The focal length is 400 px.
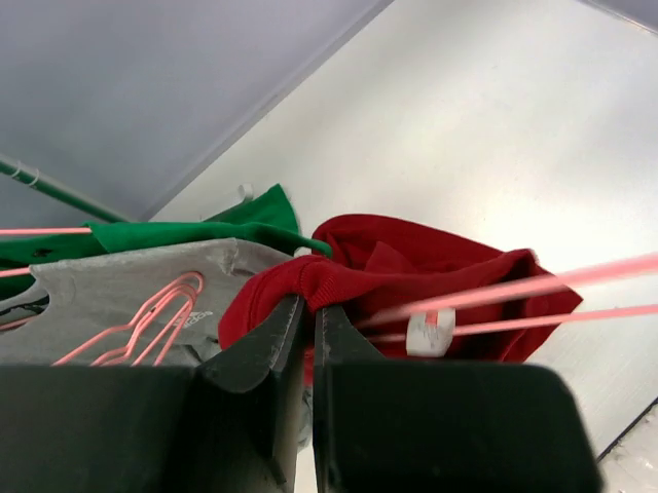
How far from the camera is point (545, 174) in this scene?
1.888 feet

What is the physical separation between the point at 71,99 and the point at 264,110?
312mm

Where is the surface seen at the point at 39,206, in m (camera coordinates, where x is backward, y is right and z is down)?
(-0.602, -0.433, -0.070)

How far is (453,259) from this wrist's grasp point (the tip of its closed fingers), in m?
0.43

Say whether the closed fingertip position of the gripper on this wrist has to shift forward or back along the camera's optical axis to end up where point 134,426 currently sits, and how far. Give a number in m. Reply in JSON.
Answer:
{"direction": "back", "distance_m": 0.112}

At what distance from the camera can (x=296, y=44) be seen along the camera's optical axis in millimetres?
705

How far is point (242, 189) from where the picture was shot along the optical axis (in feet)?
2.16

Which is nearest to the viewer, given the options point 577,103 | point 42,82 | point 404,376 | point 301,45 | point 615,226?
point 404,376

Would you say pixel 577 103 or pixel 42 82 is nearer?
pixel 42 82

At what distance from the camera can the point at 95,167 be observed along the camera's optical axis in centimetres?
62.1

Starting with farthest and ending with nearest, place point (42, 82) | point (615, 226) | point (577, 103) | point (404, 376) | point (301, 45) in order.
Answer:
1. point (301, 45)
2. point (577, 103)
3. point (615, 226)
4. point (42, 82)
5. point (404, 376)

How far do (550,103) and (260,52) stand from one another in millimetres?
469

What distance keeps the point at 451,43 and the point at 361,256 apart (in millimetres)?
409

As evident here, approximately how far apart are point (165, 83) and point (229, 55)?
114 millimetres

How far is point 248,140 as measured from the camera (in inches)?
28.36

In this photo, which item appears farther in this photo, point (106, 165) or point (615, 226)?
point (106, 165)

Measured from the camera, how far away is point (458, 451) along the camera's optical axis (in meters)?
0.03

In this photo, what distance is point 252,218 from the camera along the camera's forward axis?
2.153 feet

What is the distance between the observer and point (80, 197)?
20.34 inches

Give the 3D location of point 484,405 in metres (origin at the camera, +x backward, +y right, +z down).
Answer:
(-0.032, 0.013, 0.012)

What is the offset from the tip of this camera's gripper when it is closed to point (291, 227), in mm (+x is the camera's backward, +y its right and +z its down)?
(-487, -48, -57)

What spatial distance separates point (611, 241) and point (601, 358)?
0.510ft

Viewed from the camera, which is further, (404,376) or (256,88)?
(256,88)

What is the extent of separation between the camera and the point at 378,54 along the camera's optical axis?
2.332 ft

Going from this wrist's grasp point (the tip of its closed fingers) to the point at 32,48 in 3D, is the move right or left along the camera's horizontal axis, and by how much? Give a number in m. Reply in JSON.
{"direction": "left", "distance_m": 0.333}

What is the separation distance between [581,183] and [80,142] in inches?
28.31

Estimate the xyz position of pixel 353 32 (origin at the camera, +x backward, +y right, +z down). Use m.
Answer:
(-0.741, 0.052, -0.410)
